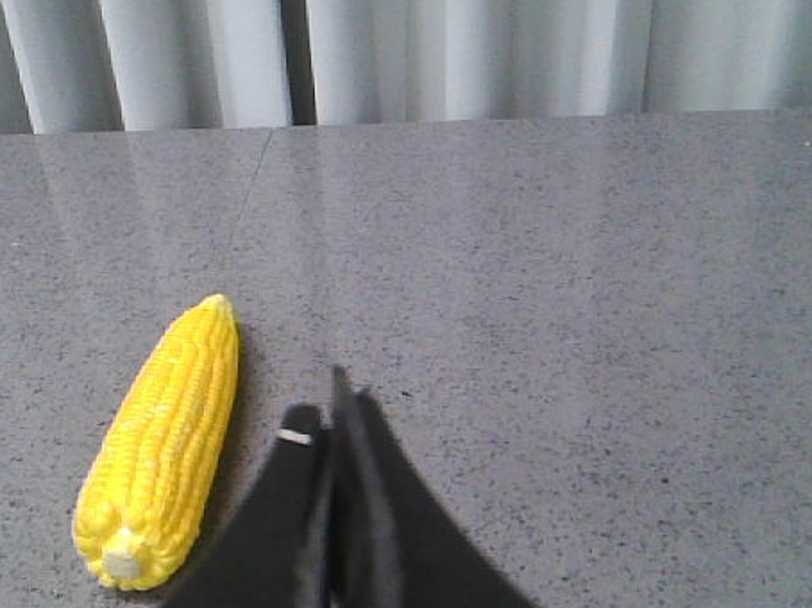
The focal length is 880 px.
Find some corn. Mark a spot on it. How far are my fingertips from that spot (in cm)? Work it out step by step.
Where the fingertips would meet: pixel (342, 469), depth ≈ 11.7 cm
Corn: pixel (143, 490), depth ≈ 34.2 cm
Ahead = object depth − fingertip depth = 34.2 − 11.7 = 22.5 cm
Right of the fingertips ≈ -7.1 cm
Down from the fingertips ≈ 7.0 cm
Distance = √(ahead² + right² + down²) = √(22.5² + (-7.1)² + 7.0²) = 24.6 cm
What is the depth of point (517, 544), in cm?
36.3
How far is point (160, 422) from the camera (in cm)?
37.2
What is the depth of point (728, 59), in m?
0.73
